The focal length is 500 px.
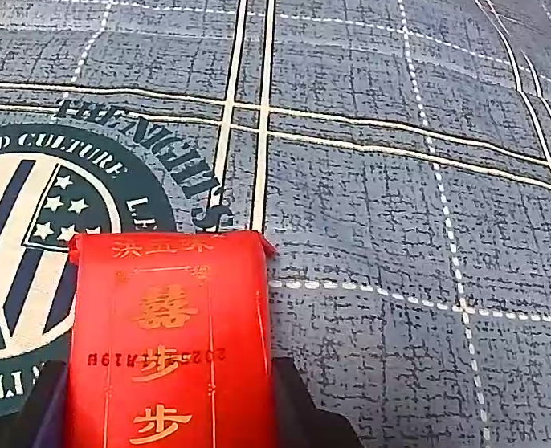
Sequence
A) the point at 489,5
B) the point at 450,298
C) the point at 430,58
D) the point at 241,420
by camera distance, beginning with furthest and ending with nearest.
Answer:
the point at 489,5 > the point at 430,58 > the point at 450,298 > the point at 241,420

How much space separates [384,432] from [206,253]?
2.72 inches

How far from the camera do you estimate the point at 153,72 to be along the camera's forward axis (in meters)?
0.206

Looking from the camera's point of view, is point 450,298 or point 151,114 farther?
point 151,114

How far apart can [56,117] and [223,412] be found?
5.46 inches

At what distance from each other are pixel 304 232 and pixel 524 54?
210mm

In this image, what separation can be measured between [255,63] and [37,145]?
0.345 feet

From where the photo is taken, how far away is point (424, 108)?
0.216 metres

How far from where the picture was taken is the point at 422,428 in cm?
12.5

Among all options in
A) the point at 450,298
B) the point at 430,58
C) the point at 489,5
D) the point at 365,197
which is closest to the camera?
the point at 450,298

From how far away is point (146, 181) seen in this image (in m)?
0.166

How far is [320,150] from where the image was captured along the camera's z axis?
7.48 inches

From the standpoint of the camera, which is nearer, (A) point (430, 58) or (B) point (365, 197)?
(B) point (365, 197)

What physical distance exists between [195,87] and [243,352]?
5.09 inches

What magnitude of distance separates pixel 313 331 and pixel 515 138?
5.96 inches

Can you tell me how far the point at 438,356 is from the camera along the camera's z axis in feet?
0.460

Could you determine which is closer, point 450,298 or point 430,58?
point 450,298

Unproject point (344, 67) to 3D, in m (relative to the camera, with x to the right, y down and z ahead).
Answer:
(0.035, -0.073, 0.225)

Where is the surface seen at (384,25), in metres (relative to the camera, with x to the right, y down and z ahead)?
(0.062, -0.104, 0.245)

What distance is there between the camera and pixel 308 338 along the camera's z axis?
0.138 meters

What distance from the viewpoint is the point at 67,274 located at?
5.39 inches

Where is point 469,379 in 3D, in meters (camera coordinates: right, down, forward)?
(0.060, 0.045, 0.136)

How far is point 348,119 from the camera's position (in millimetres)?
204
